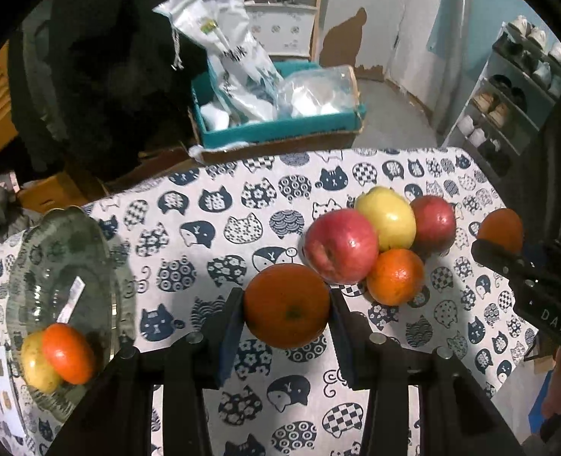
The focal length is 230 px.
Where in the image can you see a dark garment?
[96, 72]

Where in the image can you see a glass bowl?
(49, 265)

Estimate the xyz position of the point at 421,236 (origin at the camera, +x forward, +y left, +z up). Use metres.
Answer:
(0.239, -0.165, -0.009)

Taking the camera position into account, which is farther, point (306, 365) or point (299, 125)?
point (299, 125)

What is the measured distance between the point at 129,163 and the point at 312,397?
78.4 centimetres

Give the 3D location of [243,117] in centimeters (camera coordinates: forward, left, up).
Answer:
(43.8, 7.6, 22.6)

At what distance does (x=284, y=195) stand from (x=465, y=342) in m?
0.299

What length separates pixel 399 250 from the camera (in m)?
0.207

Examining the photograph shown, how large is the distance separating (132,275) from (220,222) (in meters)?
0.114

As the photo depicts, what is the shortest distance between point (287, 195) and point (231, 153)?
0.196m

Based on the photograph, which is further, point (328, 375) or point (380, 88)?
point (380, 88)

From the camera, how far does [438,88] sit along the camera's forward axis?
1.105 m

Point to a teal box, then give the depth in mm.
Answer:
(282, 130), 408 mm

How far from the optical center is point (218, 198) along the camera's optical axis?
26.5 cm

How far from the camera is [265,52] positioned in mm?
455

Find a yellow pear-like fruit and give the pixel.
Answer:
[387,217]

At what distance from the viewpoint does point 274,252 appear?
0.803ft

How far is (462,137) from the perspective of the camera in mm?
845

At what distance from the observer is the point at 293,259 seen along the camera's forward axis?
0.245 m

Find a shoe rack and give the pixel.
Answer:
(513, 90)

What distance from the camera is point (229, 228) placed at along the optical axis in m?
0.250

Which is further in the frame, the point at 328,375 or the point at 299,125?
the point at 299,125
